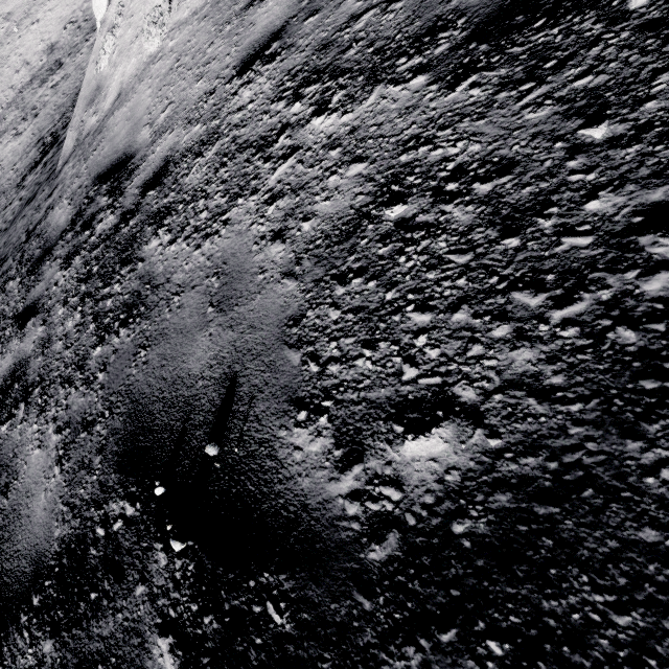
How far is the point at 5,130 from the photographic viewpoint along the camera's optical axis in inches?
1394

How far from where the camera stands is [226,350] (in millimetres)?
1548

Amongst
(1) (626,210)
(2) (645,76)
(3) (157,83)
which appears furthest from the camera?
(3) (157,83)

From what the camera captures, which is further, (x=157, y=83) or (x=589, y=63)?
(x=157, y=83)

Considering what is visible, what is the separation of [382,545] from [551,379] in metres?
0.60

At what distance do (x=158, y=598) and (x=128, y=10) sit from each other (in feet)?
27.2

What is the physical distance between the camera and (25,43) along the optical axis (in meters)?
39.8

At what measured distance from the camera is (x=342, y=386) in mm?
1132

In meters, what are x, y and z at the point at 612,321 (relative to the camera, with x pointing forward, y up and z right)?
(0.79, 0.03, 0.66)

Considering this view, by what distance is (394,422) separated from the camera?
38.8 inches

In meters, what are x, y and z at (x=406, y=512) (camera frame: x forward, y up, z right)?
(0.88, -0.47, 0.19)

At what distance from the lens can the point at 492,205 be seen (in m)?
1.07

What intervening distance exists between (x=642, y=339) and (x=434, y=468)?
1.85 feet

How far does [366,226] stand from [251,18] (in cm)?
300

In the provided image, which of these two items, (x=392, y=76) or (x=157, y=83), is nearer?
(x=392, y=76)

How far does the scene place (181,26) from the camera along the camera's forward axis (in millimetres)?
4281

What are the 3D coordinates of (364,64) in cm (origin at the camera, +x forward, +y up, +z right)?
(175, 141, 16)

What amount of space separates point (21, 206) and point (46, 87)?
2988cm

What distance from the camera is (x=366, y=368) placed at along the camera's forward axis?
111 centimetres

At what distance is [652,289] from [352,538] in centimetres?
97

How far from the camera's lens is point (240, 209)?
195 cm

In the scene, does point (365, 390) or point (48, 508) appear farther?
point (48, 508)

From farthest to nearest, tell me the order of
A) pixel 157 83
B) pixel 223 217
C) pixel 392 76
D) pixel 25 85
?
pixel 25 85
pixel 157 83
pixel 223 217
pixel 392 76
